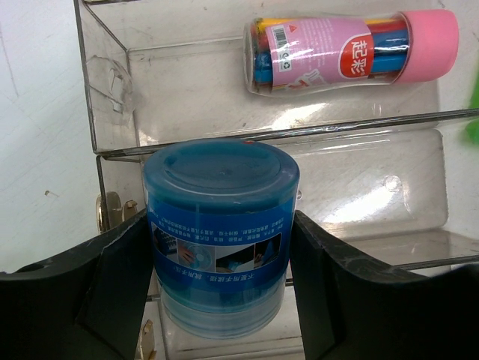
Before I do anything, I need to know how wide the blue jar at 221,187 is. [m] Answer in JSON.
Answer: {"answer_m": 0.054}
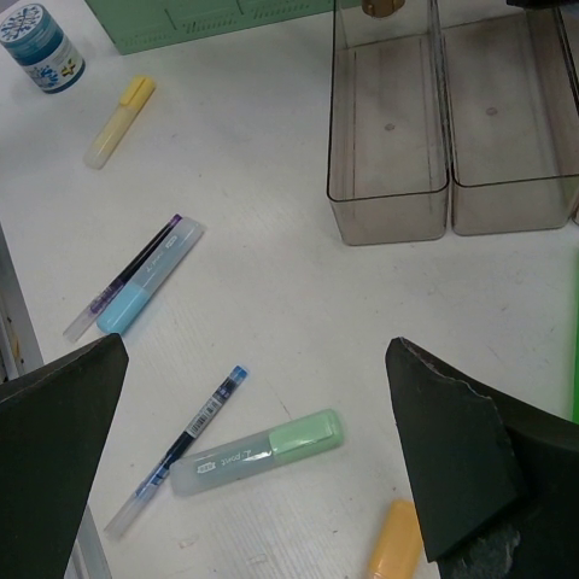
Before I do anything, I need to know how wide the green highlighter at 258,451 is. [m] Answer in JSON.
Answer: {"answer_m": 0.024}
